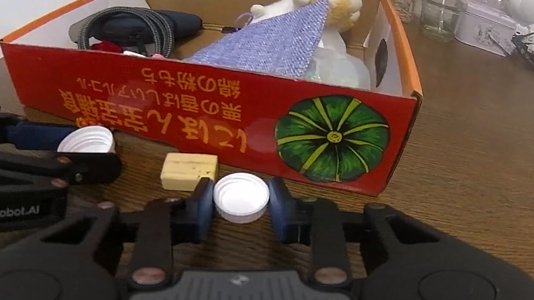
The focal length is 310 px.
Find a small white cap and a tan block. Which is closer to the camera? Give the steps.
Small white cap: pixel (240, 197), depth ≈ 14.7 cm
Tan block: pixel (189, 170), depth ≈ 17.6 cm
Comparison: 14.7 < 17.6
Closer: small white cap
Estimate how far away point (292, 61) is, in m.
0.187
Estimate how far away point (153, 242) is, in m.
0.070
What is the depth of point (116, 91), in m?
0.188
